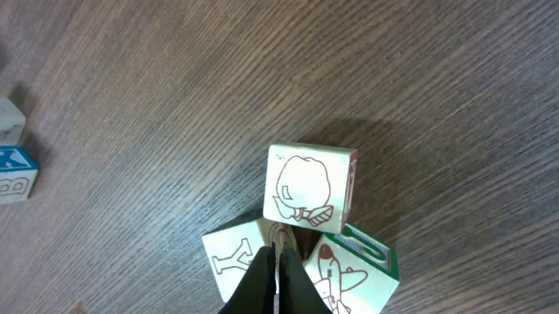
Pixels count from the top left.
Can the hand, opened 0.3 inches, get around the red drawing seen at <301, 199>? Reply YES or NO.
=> NO
